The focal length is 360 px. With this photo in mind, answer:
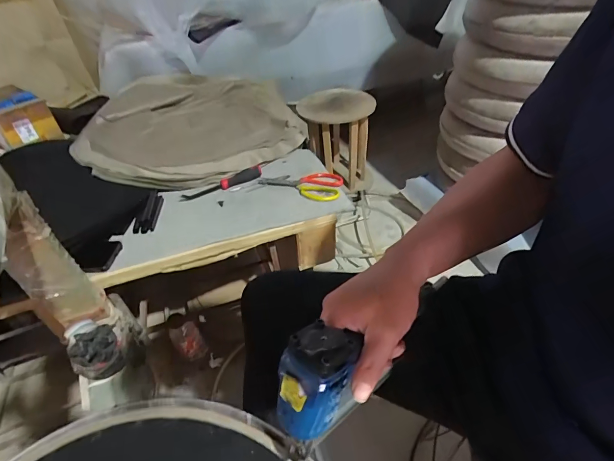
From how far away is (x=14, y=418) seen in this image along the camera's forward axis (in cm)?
97.5

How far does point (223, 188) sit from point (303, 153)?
0.271 m

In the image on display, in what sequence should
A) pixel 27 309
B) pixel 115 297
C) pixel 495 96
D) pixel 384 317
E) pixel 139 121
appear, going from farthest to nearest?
pixel 139 121, pixel 495 96, pixel 115 297, pixel 27 309, pixel 384 317

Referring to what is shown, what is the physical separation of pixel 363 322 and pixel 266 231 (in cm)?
42.5

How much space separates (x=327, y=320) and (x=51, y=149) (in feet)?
3.682

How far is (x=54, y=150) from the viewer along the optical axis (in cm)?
107.6

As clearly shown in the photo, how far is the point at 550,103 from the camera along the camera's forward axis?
0.347m

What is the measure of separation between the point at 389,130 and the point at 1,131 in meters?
1.298

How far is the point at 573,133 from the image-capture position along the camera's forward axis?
0.307m

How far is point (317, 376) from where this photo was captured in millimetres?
266

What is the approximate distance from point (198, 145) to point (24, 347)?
0.788 metres

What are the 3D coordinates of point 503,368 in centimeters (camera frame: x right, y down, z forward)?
(23.2, 16.2, 42.2)

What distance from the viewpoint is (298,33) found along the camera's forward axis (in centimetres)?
120.9

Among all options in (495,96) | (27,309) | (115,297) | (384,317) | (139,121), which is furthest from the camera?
(139,121)

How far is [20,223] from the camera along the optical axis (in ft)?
1.519

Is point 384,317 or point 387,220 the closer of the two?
point 384,317

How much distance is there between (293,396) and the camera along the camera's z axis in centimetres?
28.0

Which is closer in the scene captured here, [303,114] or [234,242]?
[234,242]

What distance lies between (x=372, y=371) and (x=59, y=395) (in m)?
1.170

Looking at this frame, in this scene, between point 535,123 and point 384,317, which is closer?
point 384,317

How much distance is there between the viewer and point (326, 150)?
1428 millimetres

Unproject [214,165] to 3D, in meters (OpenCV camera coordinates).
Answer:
(-0.222, -0.156, 0.859)

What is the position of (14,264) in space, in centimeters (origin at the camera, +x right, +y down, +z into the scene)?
(-40.1, 4.6, 49.2)
